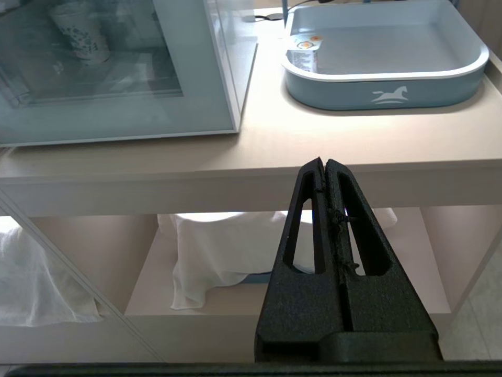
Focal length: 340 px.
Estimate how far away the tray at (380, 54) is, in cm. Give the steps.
Physical span ≈ 34.9 cm
Endpoints: (280, 58), (487, 50)
Span in pixels = √((487 - 280)² + (58 - 50)²) = 207 px
Distance = focal length · physical span / span in pixels = 340 · 34.9 / 207 = 57.3 cm
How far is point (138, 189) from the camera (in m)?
0.518
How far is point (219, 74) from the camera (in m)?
0.457
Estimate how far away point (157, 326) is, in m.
0.933
